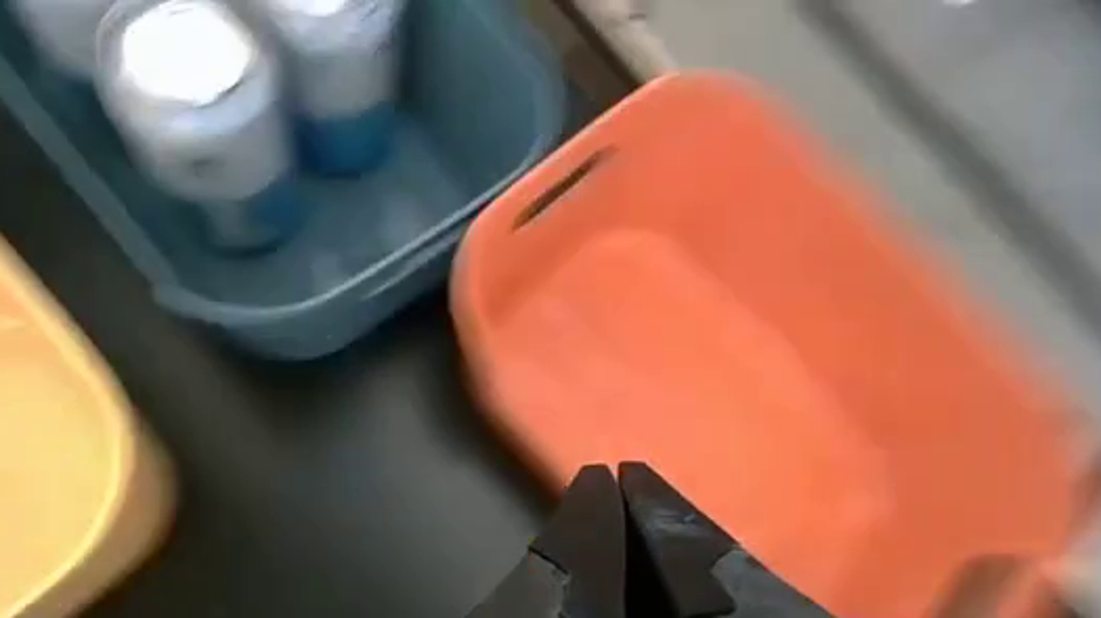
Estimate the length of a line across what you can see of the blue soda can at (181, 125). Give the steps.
Real size ~ 6.5 cm
Edges: (123, 134), (287, 110)
Apparent size = sqrt((287 - 123)**2 + (134 - 110)**2) = 166 px
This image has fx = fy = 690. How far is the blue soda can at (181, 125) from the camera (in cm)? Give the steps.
Distance = focal length * real size / apparent size = 690 * 6.5 / 166 = 27.0 cm
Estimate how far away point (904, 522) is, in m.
0.393
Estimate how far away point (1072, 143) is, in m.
1.764
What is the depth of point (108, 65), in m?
0.281
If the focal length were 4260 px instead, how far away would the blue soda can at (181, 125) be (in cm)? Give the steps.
Distance = focal length * real size / apparent size = 4260 * 6.5 / 166 = 166.8 cm
